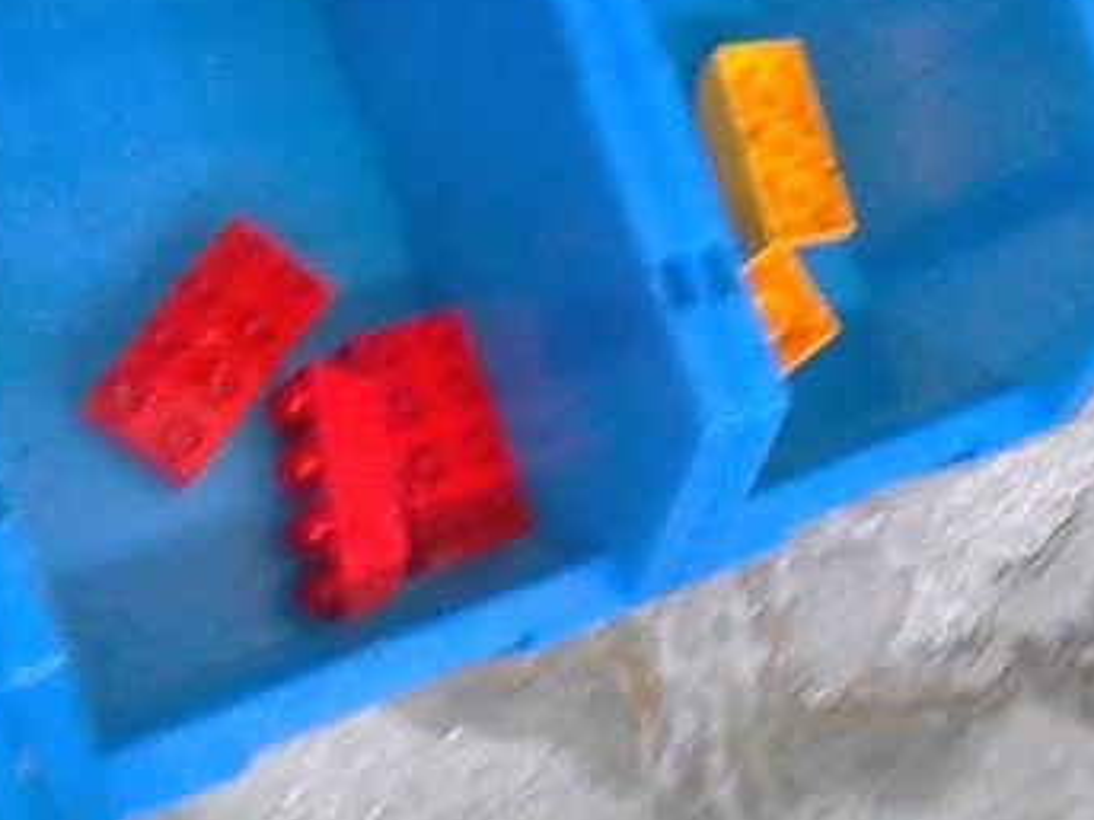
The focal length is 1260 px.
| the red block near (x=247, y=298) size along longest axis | 6.3 cm |
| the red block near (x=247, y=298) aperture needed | 3.1 cm |
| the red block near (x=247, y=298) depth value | 31.3 cm |
